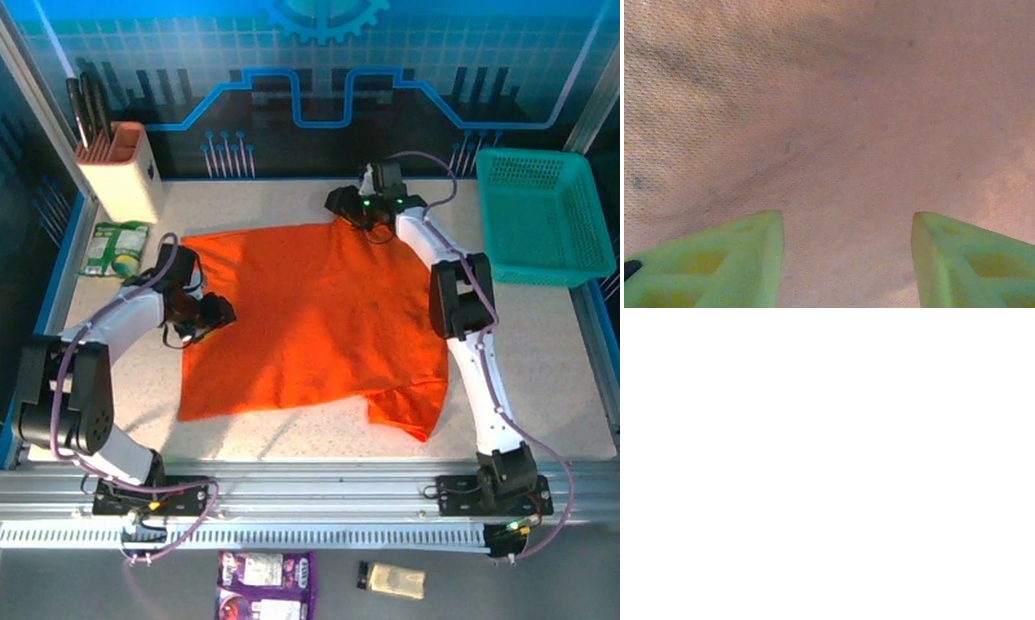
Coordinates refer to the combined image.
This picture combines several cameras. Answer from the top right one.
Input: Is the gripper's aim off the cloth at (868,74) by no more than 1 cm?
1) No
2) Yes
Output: 1) No
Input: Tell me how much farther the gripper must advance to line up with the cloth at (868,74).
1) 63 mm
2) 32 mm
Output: 1) 63 mm
